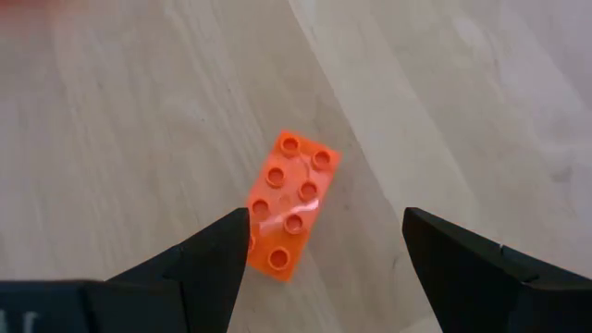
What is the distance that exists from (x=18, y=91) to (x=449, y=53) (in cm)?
25.1

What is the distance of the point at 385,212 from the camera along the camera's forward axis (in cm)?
15.4

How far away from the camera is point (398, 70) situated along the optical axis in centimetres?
17.9

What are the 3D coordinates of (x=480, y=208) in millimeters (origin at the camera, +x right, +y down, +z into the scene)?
(97, 22, 157)

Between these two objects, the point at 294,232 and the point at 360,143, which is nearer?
the point at 294,232

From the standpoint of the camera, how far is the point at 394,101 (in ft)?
0.57

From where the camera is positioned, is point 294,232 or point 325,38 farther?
point 325,38

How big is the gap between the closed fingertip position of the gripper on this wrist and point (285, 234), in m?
0.03

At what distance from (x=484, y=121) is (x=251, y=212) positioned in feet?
0.47

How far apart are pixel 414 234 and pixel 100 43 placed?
0.20 meters

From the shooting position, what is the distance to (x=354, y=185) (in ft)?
0.52

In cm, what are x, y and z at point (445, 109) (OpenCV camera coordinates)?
(8.6, -3.4, 17.3)

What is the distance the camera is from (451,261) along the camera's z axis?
7.7 centimetres

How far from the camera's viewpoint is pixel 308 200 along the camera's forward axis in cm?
13.4

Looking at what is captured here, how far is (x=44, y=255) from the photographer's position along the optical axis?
0.14 meters

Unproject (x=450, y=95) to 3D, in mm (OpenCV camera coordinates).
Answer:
(91, -43, 176)

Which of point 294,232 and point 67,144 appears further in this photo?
point 67,144

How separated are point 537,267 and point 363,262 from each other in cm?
9.0

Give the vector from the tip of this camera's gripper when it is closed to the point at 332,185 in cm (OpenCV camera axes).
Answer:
(0.8, -0.9, 4.8)

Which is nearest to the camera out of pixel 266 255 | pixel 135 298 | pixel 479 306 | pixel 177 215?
pixel 135 298

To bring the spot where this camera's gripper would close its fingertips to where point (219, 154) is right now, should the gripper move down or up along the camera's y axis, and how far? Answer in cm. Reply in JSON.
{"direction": "up", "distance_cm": 2.5}

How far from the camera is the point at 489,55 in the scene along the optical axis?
18.6cm

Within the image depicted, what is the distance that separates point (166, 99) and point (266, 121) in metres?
0.06

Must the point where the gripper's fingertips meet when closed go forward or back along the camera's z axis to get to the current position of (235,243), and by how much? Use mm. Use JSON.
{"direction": "back", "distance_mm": 22}

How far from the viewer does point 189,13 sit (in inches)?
7.20

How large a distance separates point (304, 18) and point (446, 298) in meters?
0.17

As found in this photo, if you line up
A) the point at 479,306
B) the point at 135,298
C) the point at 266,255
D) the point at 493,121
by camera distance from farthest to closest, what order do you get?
the point at 493,121
the point at 266,255
the point at 479,306
the point at 135,298
